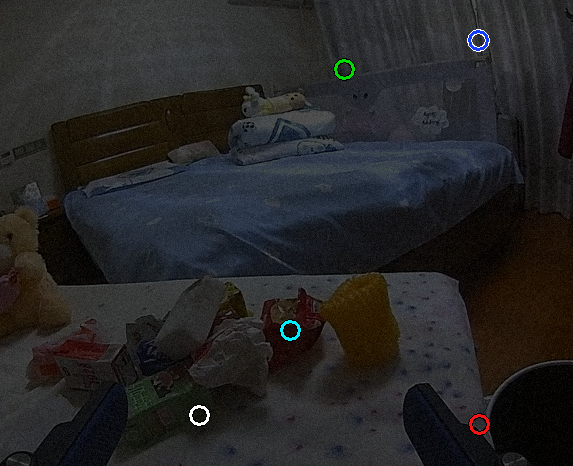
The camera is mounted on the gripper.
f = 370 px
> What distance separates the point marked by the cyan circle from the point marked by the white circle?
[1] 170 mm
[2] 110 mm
[2]
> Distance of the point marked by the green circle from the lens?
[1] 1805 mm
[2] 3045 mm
[2]
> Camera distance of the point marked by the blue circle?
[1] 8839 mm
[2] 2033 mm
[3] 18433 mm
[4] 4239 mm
[2]
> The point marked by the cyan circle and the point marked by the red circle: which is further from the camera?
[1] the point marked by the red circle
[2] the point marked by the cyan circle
[2]
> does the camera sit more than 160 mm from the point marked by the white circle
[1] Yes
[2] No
[1]
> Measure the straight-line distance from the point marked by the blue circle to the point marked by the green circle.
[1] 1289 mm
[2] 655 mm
[1]
